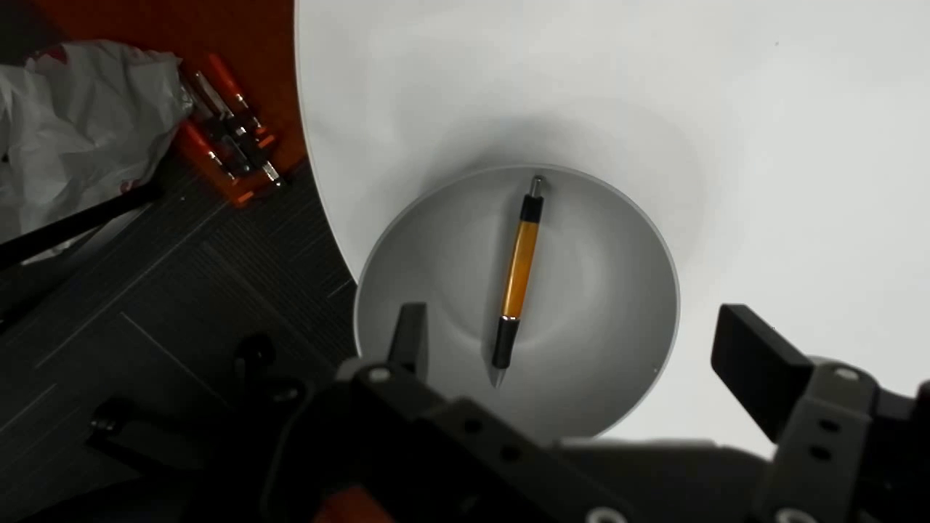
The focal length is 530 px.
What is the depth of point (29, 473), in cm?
122.4
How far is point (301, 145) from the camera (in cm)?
100.8
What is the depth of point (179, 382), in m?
1.157
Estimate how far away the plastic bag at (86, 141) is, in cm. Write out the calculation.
Actual span ≈ 22.2 cm
Edge pixels: (58, 58), (106, 199)
Apparent span = √((106 - 58)² + (199 - 58)²) = 149 px
Depth = focal length × actual span / apparent span = 530 × 22.2 / 149 = 79.0 cm
